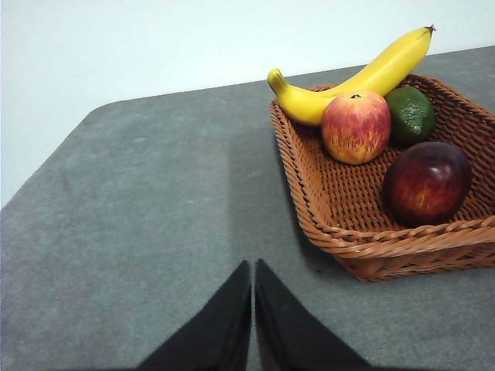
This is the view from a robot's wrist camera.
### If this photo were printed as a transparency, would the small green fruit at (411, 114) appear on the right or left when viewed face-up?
Right

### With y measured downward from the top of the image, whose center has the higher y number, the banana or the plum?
The plum

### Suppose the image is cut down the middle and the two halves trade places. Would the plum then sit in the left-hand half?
Yes

